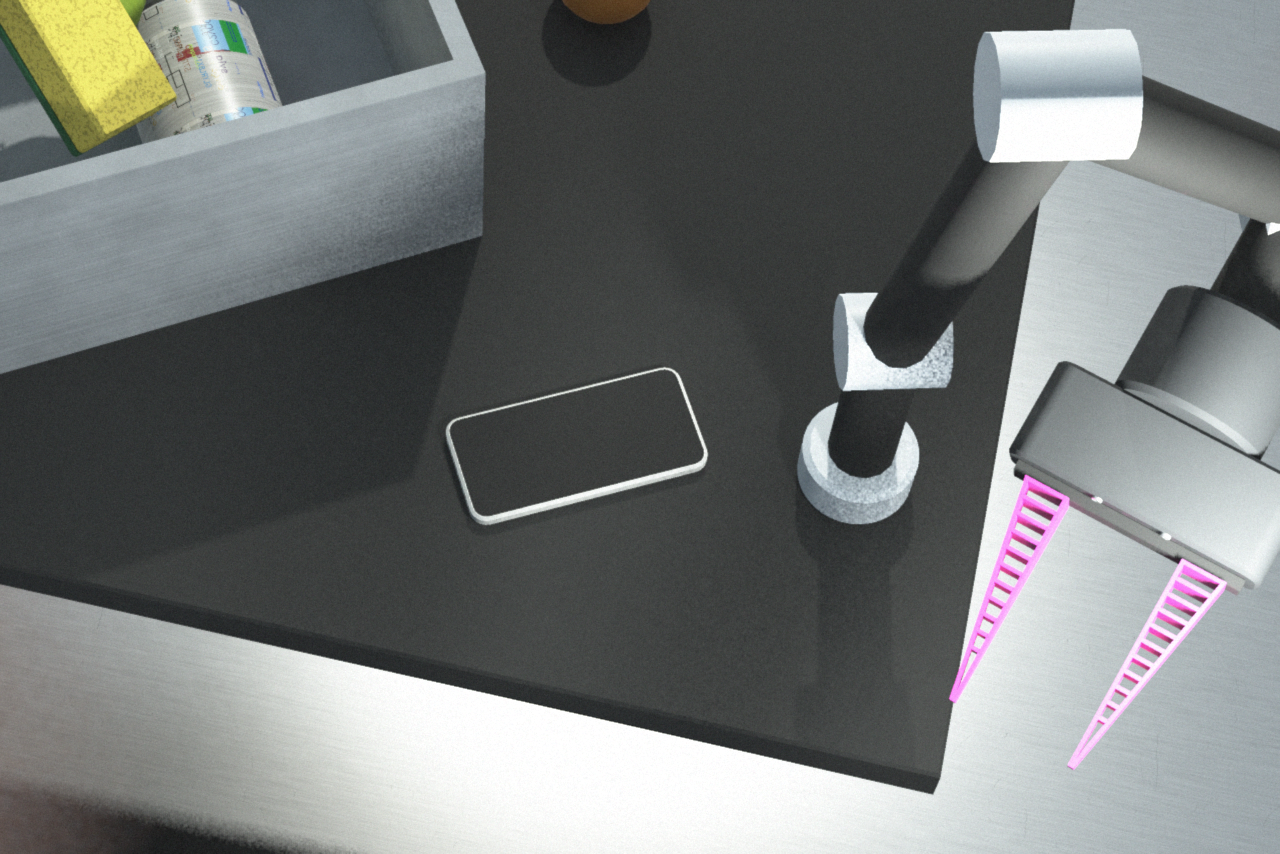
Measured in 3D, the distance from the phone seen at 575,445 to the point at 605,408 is 3 centimeters.
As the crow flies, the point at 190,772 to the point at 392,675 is 19 centimeters.
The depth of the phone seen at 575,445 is 159 centimeters.
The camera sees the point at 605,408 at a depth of 160 centimeters.
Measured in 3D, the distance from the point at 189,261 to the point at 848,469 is 40 centimeters.
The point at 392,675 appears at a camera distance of 231 centimeters.
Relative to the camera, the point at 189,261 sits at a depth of 157 centimeters.
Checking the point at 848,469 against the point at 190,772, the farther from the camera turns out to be the point at 190,772.
